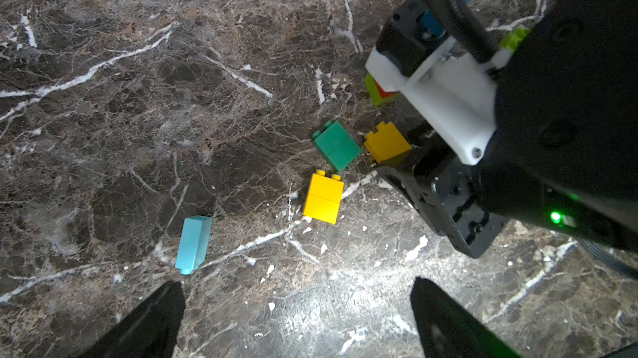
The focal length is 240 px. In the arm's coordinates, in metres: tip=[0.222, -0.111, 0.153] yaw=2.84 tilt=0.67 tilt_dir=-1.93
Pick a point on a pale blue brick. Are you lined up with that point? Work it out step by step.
Pale blue brick: pixel (194, 244)
Going straight down, the gripper lands at: (287, 239)
Offset right in the image ≈ -0.079 m
Offset up in the image ≈ 0.002 m
Image right, in the arm's axes = (cos(yaw), sin(yaw)) = (cos(2.84), sin(2.84)) = (-0.955, 0.297)
Image up, in the arm's axes = (-sin(yaw), cos(yaw)) = (-0.297, -0.955)
Move = offset right · image right + offset up · image up = -0.079 · (-0.955, 0.297) + 0.002 · (-0.297, -0.955) = (0.075, -0.025) m
New position = tip + move = (0.222, -0.111) + (0.075, -0.025) = (0.297, -0.136) m
Distance to move = √(0.075² + (-0.025)²) = 0.079 m
Lined up (within 0.02 m)? 0.079 ≥ 0.02, so no
